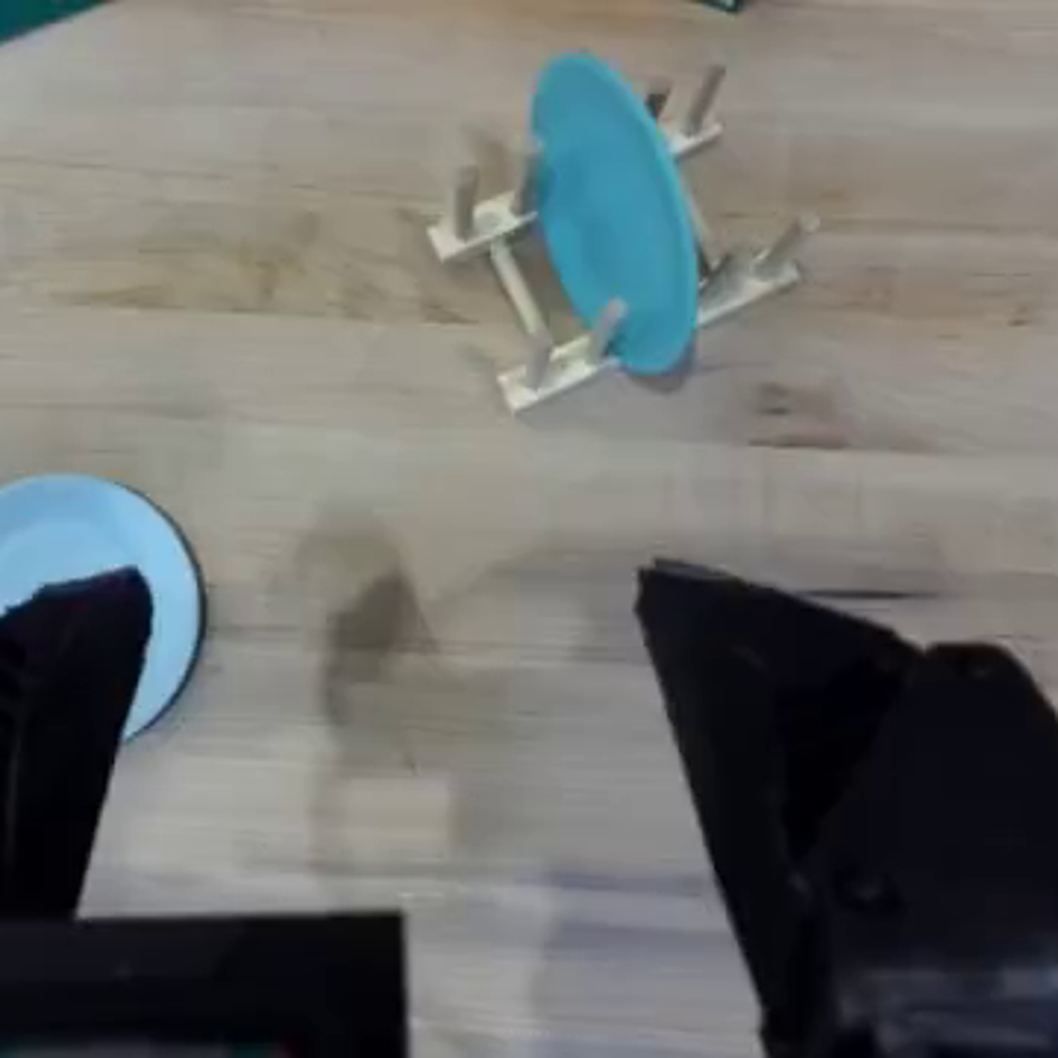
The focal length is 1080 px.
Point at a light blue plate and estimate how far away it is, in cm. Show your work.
Position in the image: (612, 201)
Endpoints: (575, 57), (651, 374)
Apparent size = √((651 - 575)² + (374 - 57)²) = 326 px
True size ≈ 11.1 cm
Depth = focal length × true size / apparent size = 1080 × 11.1 / 326 = 36.8 cm
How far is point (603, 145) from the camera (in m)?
0.363
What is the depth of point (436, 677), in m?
0.433
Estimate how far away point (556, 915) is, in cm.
42.2
